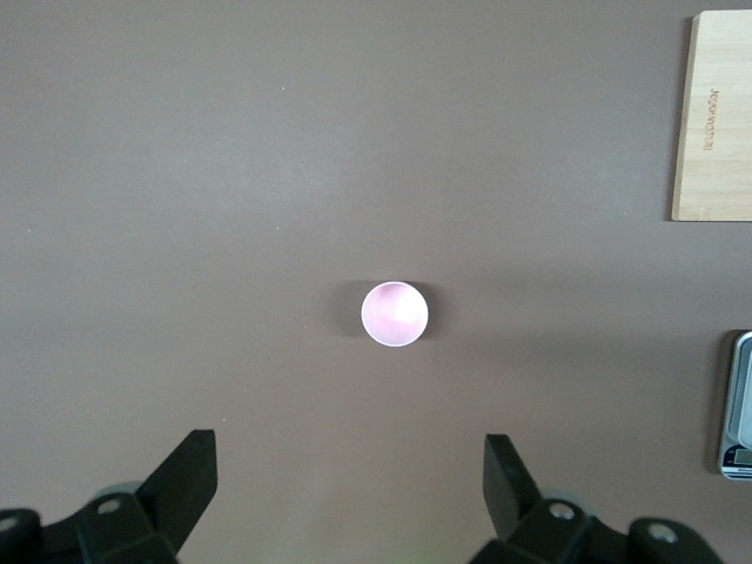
**Question:** Report the depth value at the pink cup at <395, 310>.
A) 944 millimeters
B) 586 millimeters
**Answer:** B

**Question:** do i go right to grab the pink cup at <395, 310>?
A) Yes
B) No
**Answer:** A

